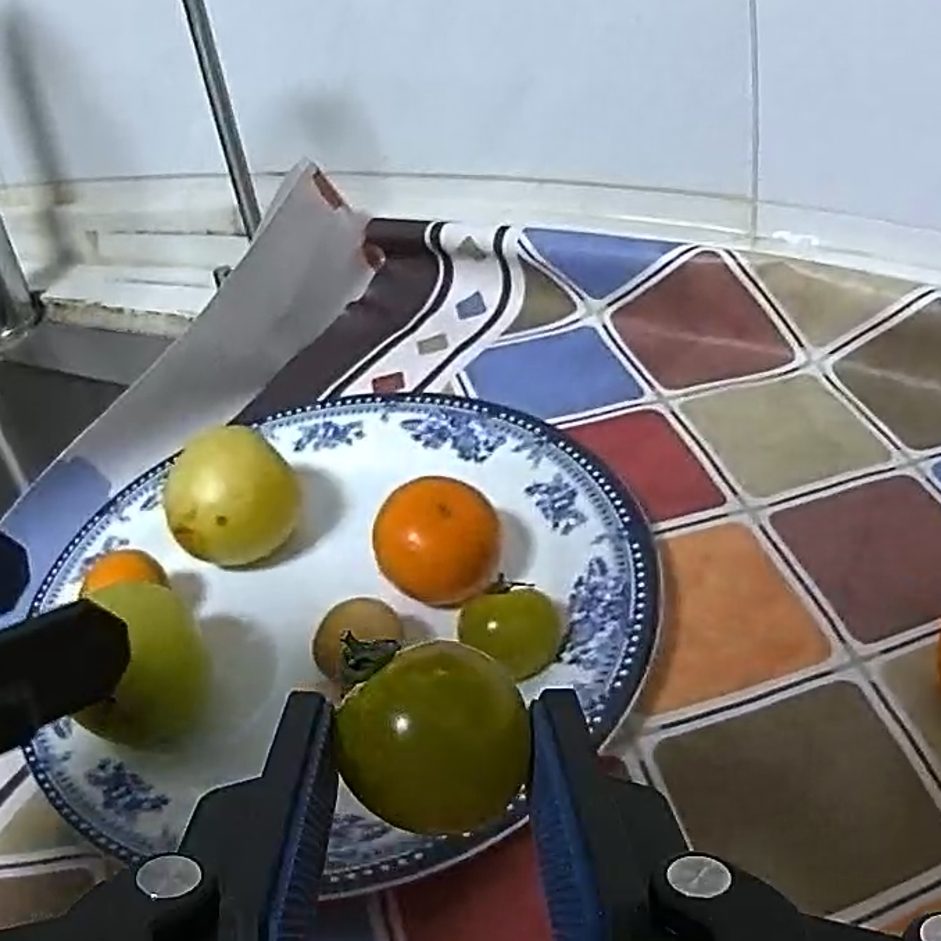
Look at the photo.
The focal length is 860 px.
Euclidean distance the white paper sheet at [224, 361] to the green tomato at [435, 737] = 0.31 m.
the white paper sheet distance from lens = 0.39 m.
